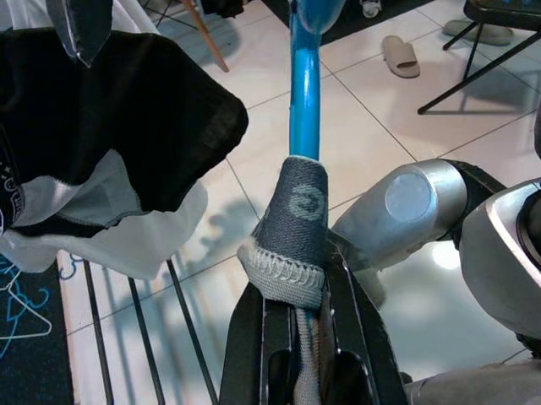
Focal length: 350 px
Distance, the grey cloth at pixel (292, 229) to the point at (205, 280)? The vector from the grey cloth at pixel (292, 229) to the point at (205, 280) has a length of 95.6 cm.
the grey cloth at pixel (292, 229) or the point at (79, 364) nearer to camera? Depth-wise, of the grey cloth at pixel (292, 229) and the point at (79, 364), the nearer is the grey cloth at pixel (292, 229).
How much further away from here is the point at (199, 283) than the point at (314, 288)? Depth-wise, the point at (199, 283) exceeds the point at (314, 288) by 91.0 cm.
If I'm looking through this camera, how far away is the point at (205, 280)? Seen from the camera, the point at (205, 280) lies at a depth of 99.0 cm.
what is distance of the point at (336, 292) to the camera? The z-distance from the camera to the point at (336, 292) is 7.8 cm.
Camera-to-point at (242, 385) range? The point at (242, 385) is at a depth of 6.1 cm.
